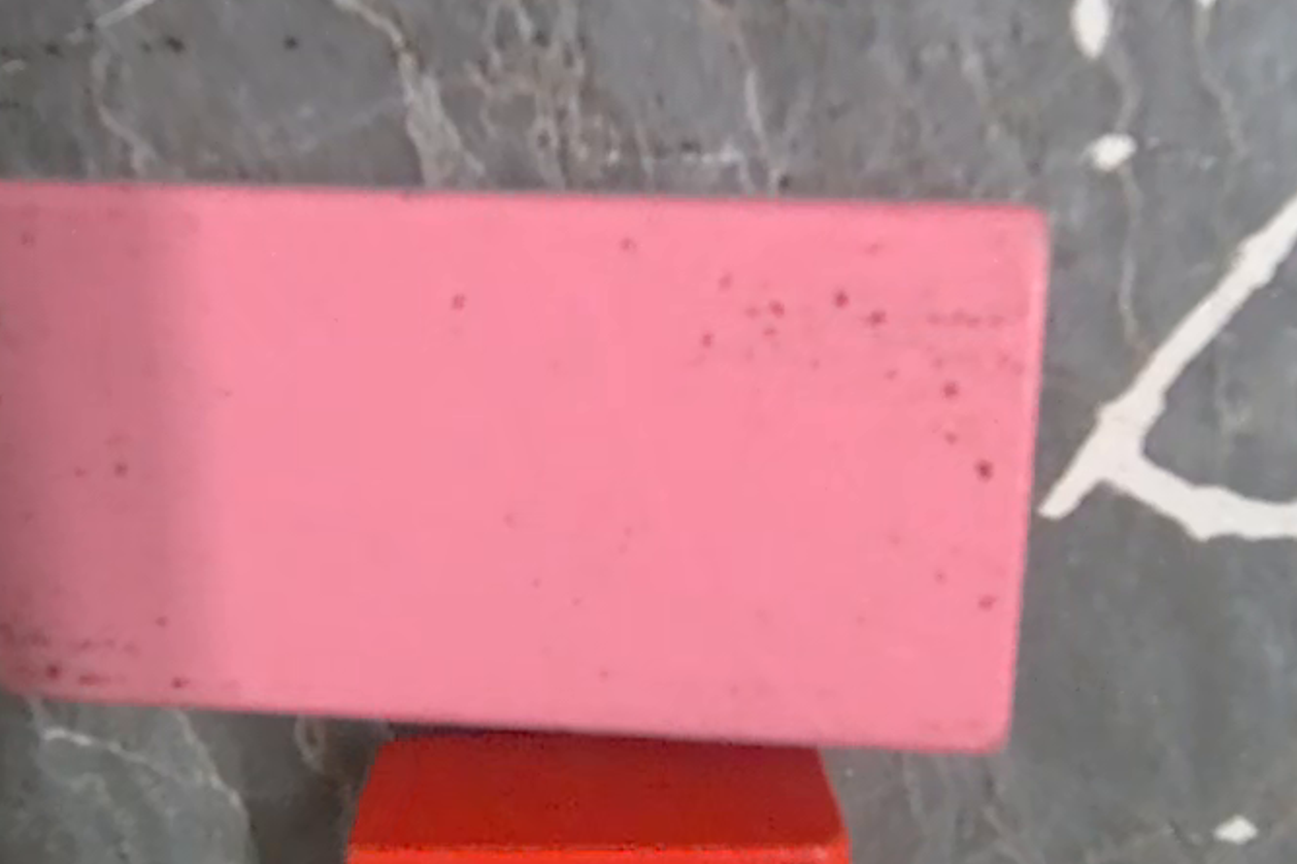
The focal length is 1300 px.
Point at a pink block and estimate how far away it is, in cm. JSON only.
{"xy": [381, 455], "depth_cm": 7.3}
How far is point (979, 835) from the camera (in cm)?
8.9
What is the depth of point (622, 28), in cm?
8.0
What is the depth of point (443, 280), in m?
0.070
